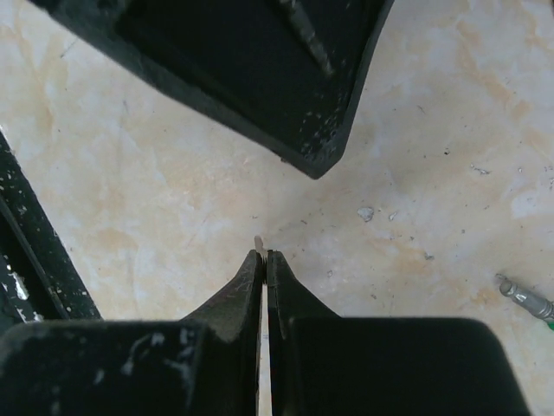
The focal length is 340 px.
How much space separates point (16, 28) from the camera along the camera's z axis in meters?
0.177

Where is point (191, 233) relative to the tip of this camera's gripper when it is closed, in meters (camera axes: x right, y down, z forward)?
(-0.044, -0.007, 0.041)

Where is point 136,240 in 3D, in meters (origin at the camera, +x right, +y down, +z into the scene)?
(-0.080, 0.017, 0.191)

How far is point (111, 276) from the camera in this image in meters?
0.195

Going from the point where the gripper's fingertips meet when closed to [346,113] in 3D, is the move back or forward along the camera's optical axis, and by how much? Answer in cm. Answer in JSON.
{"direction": "back", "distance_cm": 5.6}

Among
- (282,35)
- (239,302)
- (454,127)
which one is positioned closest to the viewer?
(282,35)

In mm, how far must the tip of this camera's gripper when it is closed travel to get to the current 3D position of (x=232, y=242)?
46

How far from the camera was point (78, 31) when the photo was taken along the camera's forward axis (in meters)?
0.042

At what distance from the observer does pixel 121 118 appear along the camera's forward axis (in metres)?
0.182

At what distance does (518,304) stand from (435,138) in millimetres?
101

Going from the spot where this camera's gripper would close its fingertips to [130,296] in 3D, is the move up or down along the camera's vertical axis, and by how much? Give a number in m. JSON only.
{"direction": "down", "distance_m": 0.030}

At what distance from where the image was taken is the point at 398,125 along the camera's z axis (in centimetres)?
17.8

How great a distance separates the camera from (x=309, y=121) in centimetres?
8.8

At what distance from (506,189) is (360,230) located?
82 millimetres

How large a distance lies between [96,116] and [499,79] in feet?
0.702

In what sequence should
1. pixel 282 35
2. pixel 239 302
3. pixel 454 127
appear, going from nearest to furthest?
pixel 282 35 < pixel 239 302 < pixel 454 127

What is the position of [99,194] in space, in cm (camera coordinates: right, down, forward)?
(-9.9, -0.9, 18.8)

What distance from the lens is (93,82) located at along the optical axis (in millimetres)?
179

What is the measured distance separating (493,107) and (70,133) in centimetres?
22.7

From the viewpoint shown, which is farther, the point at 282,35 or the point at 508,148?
the point at 508,148

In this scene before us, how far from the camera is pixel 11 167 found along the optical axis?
0.629ft

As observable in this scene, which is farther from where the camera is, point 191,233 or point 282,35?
point 191,233

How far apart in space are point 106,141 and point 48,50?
0.181ft

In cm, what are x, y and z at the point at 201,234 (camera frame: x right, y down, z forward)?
(-4.2, 1.3, 19.0)

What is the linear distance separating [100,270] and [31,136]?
0.273ft

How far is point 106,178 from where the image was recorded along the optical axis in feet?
0.613
